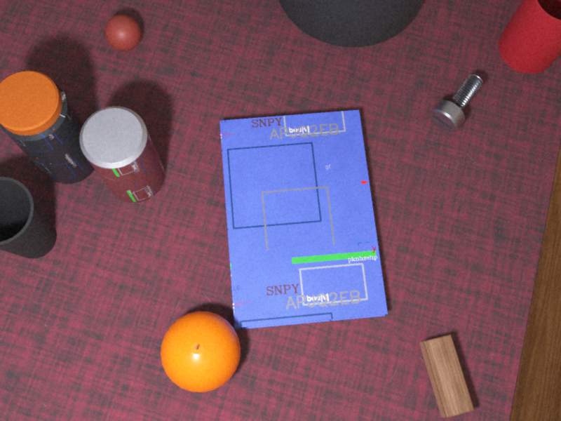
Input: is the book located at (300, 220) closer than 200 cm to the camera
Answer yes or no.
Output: yes
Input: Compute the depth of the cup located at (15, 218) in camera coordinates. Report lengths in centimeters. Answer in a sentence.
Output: The estimated depth of the cup located at (15, 218) from the camera is 70.7 cm.
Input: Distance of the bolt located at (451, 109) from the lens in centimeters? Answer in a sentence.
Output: Along the camera's viewing axis, the bolt located at (451, 109) is 73.4 cm out.
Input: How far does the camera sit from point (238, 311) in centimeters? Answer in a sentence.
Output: The estimated depth of point (238, 311) from the camera is 68.4 cm.
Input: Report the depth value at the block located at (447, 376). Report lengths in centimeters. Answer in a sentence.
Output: From where the picture was taken, the block located at (447, 376) is about 66.3 cm away.
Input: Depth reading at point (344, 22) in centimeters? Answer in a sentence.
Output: Point (344, 22) lies at roughly 74.7 cm from the camera.
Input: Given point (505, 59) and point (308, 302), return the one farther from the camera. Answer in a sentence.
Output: Comparing point (505, 59) with point (308, 302), the object at greater depth is point (505, 59).
